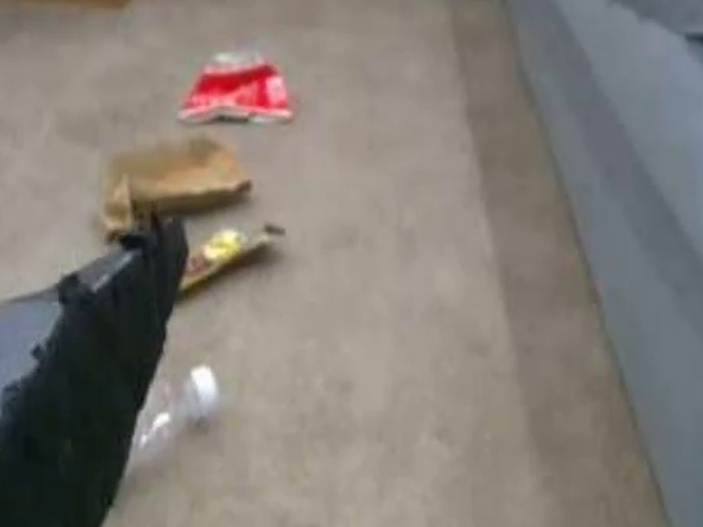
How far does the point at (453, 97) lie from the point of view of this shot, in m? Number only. 1.330
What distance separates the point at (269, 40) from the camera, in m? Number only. 1.501
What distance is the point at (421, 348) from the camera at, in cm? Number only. 81.1
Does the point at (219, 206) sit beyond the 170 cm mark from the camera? no
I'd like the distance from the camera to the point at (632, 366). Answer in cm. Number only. 73.5
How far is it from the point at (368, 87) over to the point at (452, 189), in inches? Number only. 12.8
